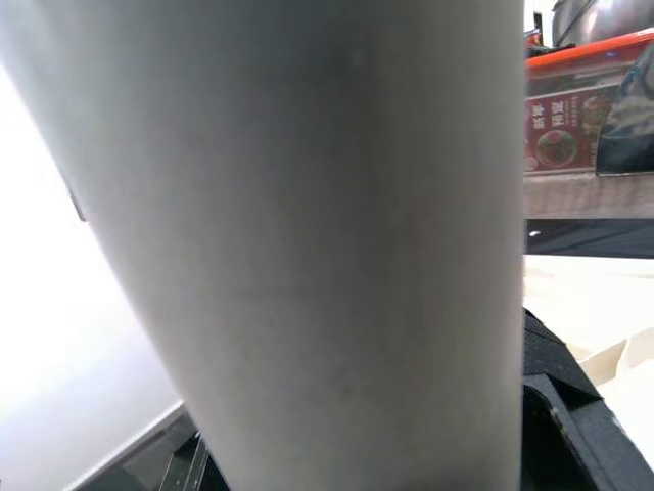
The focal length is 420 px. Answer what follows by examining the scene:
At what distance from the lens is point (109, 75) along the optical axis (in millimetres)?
43

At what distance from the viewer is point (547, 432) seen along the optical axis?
0.063 metres

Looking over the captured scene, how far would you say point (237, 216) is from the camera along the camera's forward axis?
47 millimetres

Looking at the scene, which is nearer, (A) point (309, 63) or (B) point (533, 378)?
(A) point (309, 63)

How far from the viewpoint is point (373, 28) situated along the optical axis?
0.041 m

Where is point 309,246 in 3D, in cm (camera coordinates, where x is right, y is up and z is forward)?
(-0.2, -0.1, 4.9)

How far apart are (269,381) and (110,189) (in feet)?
0.105

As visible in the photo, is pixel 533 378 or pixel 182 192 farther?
pixel 533 378

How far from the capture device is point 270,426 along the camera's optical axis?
60 mm

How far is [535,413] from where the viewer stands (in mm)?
65

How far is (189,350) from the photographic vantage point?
2.30 inches

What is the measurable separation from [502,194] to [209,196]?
3.7 cm

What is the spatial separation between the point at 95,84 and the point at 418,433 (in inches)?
2.43

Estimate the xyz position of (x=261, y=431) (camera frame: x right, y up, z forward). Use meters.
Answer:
(-0.010, -0.028, 0.061)

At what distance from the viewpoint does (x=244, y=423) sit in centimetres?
6.1

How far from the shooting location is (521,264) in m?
0.062

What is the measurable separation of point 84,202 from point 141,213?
0.035ft

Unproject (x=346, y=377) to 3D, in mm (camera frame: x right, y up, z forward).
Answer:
(3, -19, 56)

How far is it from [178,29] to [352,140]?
2.0cm
